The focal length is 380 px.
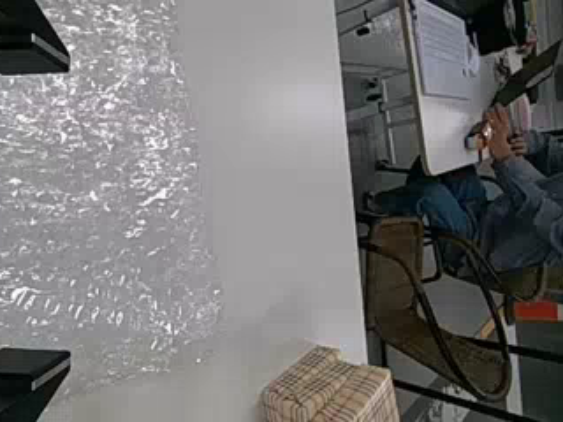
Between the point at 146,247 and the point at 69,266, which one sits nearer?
the point at 69,266

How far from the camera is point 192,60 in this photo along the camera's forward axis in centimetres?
33.9

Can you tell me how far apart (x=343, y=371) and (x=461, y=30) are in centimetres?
116.6

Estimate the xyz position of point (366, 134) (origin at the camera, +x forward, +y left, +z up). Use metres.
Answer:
(2.136, -0.464, 0.422)

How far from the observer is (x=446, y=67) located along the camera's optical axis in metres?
1.086

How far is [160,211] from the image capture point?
0.259 metres

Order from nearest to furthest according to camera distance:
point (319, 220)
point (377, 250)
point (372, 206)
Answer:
point (319, 220) < point (377, 250) < point (372, 206)

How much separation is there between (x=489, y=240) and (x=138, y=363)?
67.61 inches

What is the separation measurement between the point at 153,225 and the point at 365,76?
206.4 cm

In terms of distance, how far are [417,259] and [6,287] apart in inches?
61.33

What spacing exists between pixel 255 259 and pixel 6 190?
0.771 feet

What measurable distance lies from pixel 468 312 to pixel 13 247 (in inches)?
141.59

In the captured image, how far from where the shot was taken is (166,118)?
10.50 inches

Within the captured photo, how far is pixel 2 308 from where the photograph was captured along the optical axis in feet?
0.626

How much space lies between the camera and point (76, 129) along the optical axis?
22.0 centimetres

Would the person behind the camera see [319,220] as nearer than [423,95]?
Yes

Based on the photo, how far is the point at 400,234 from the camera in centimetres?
151.5

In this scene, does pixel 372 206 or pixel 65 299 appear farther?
pixel 372 206

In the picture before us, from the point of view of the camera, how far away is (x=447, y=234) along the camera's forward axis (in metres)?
1.558

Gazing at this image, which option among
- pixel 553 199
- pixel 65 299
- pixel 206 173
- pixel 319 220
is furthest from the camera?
pixel 553 199

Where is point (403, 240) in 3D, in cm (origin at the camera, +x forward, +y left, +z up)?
(152.8, -47.3, -11.3)

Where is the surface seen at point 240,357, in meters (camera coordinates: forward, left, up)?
(0.361, 0.040, -0.140)

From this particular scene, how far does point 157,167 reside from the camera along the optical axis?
0.849 ft
